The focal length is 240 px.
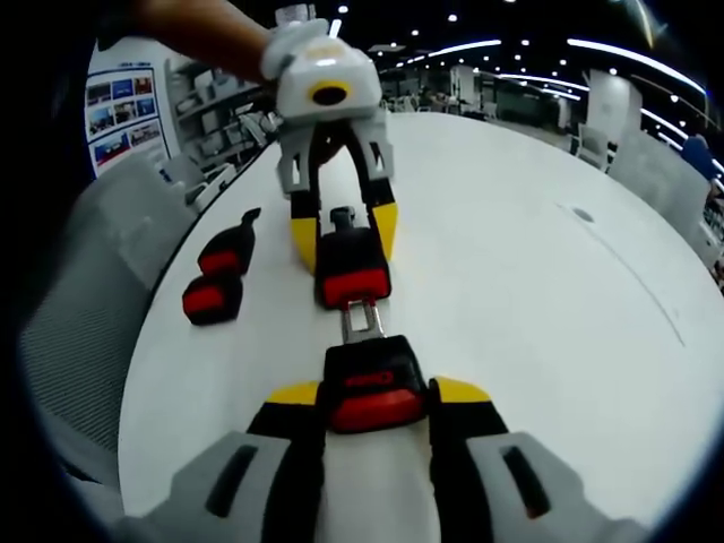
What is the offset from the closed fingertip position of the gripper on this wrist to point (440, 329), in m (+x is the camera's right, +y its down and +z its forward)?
(0.043, -0.028, 0.027)

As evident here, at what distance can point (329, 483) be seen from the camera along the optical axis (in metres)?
0.087

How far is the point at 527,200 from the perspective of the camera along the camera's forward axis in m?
0.286

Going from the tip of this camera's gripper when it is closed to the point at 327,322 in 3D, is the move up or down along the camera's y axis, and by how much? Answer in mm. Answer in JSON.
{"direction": "up", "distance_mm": 31}

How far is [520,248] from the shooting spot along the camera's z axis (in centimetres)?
20.7

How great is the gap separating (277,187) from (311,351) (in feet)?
1.130

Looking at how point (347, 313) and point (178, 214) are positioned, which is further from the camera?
point (178, 214)

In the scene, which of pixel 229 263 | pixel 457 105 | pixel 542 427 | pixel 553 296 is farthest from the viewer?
pixel 457 105

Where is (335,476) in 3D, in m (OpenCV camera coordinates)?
(-0.017, 0.100, 0.090)

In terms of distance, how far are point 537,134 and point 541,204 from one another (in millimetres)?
5856

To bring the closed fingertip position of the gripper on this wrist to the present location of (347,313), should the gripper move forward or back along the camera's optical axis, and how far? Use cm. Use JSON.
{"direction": "forward", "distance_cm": 3.3}

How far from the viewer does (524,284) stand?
0.172 m

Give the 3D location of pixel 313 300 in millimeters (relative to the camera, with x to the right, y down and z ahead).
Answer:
(-43, 16, 181)

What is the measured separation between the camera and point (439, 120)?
0.991 m

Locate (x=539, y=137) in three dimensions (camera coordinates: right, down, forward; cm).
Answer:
(367.7, -308.4, 354.9)

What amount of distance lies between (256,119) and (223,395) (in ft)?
4.057

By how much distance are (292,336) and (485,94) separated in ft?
21.578

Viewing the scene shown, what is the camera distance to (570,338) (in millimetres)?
128

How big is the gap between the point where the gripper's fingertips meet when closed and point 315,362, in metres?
0.043

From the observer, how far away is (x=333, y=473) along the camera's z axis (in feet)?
0.300

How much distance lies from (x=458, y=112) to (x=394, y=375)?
20.034 feet

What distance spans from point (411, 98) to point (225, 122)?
13.638 feet

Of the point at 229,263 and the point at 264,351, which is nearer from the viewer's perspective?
the point at 264,351

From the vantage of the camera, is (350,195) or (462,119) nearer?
(350,195)

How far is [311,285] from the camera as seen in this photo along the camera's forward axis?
0.193 metres

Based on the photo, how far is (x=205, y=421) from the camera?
108 millimetres

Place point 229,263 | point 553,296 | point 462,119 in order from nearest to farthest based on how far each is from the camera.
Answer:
point 553,296 → point 229,263 → point 462,119
